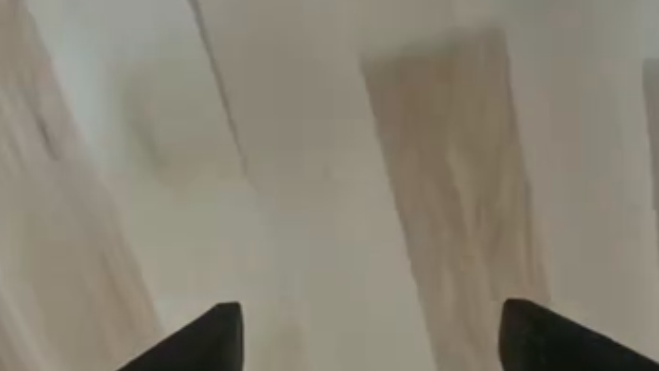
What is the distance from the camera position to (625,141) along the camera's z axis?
0.693ft

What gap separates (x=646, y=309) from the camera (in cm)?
23.0

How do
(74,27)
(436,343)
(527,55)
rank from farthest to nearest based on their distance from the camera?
(436,343) > (527,55) > (74,27)

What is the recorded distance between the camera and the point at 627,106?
0.208 meters

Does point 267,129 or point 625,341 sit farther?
point 625,341

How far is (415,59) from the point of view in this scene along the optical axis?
0.637ft

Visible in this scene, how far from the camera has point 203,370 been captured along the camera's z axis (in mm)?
79

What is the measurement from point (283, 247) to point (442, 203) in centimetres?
5.5

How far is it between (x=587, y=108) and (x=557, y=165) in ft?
0.068

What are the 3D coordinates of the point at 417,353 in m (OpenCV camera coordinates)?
(0.032, 0.061, 0.220)

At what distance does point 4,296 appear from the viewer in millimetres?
193

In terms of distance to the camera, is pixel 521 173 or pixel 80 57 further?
pixel 521 173

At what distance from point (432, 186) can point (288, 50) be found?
6.5 centimetres

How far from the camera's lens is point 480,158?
0.673 feet

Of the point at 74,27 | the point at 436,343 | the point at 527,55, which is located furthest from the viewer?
the point at 436,343

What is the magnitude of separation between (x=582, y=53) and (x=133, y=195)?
0.150 metres

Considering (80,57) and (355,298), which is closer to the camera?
(80,57)

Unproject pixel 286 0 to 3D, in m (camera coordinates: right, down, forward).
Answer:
(-0.013, -0.054, 0.184)

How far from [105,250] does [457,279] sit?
11.9 cm

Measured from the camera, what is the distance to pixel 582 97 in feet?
0.673

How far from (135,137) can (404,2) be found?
0.299ft

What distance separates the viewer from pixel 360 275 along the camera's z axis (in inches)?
8.25

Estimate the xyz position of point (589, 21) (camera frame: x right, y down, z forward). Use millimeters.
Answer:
(82, -52, 199)
